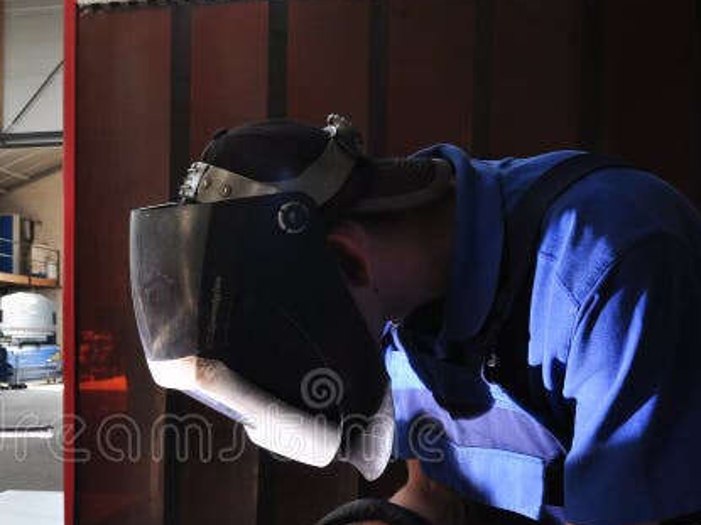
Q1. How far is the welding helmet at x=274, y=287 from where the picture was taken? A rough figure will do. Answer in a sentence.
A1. Looking through the camera, the welding helmet at x=274, y=287 is about 1.07 metres away.

